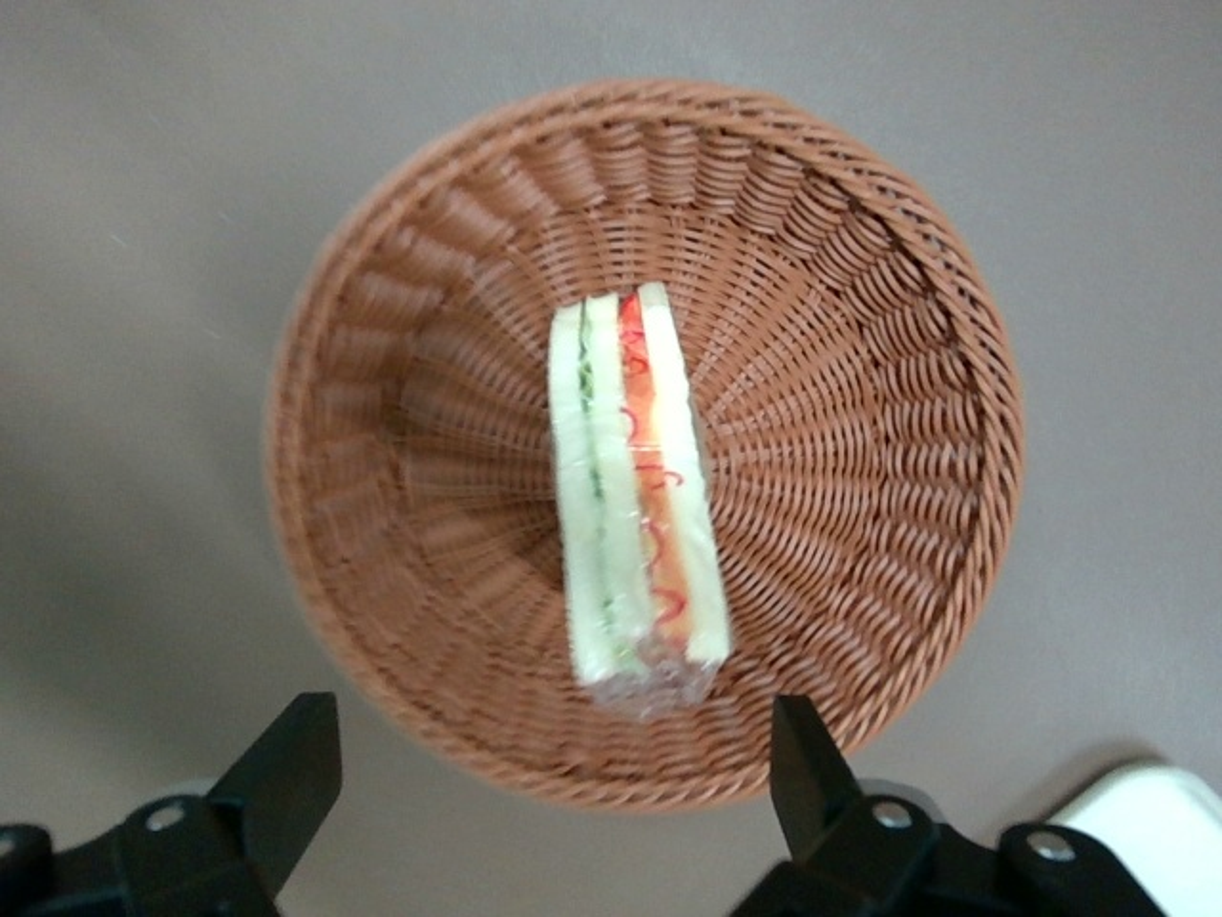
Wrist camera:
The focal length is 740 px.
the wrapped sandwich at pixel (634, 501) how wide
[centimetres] about 4.9 centimeters
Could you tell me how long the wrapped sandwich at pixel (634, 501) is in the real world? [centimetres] about 14.5 centimeters
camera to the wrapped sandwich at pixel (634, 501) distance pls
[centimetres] about 23.4 centimeters
